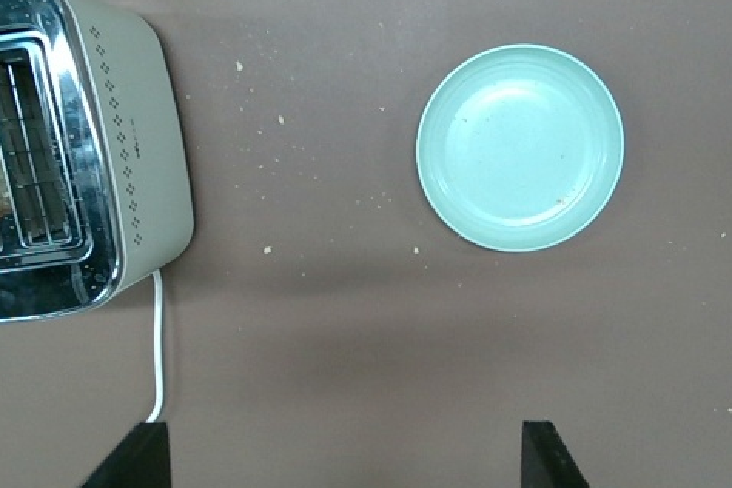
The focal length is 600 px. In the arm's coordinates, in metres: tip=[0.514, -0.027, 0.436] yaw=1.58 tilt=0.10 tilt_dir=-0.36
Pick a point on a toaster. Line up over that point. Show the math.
Toaster: pixel (63, 71)
Going straight down, the gripper lands at: (390, 192)
Offset right in the image ≈ -0.218 m
Offset up in the image ≈ 0.116 m
Image right, in the arm's axes = (cos(yaw), sin(yaw)) = (cos(1.58), sin(1.58)) = (-0.009, 1.000)
Image up, in the arm's axes = (-sin(yaw), cos(yaw)) = (-1.000, -0.009)
Move = offset right · image right + offset up · image up = -0.218 · (-0.009, 1.000) + 0.116 · (-1.000, -0.009) = (-0.114, -0.219) m
Target = tip + move = (0.514, -0.027) + (-0.114, -0.219) = (0.400, -0.246) m
Length of the move = √((-0.114)² + (-0.219)²) = 0.247 m
Lined up to begin with (within 0.02 m)? 0.247 ≥ 0.02, so no
